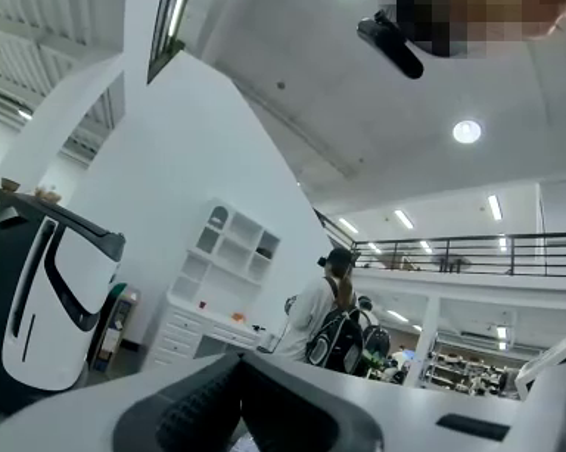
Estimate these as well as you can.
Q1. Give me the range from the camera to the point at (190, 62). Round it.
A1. ~241 centimeters

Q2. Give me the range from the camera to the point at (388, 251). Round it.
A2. ~629 centimeters

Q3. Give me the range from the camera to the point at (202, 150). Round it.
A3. ~236 centimeters

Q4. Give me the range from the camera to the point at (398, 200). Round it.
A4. ~625 centimeters

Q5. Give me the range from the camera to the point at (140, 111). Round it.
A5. ~201 centimeters

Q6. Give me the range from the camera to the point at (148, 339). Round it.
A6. ~161 centimeters

